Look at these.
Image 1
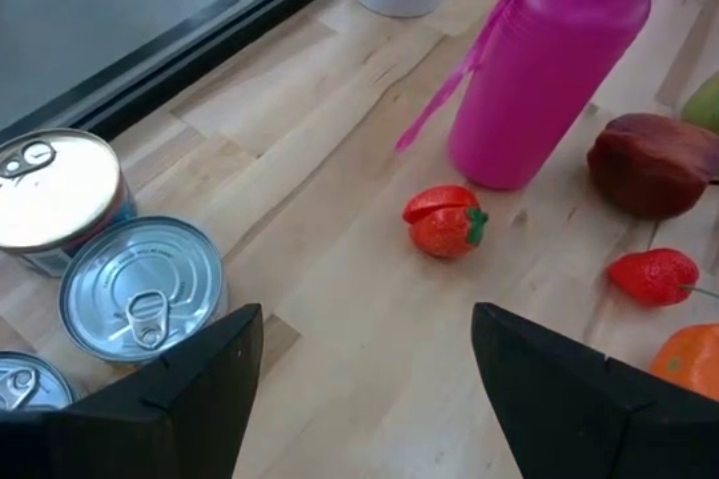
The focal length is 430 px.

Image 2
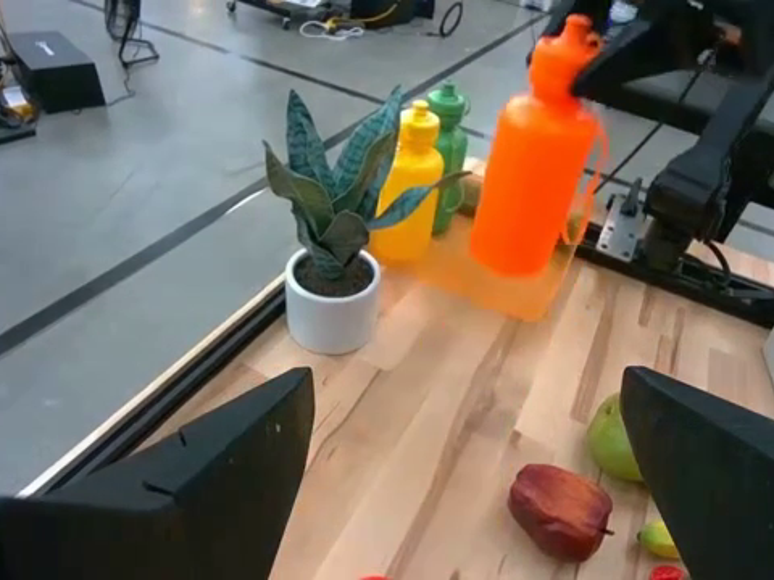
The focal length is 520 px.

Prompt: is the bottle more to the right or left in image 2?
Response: Right

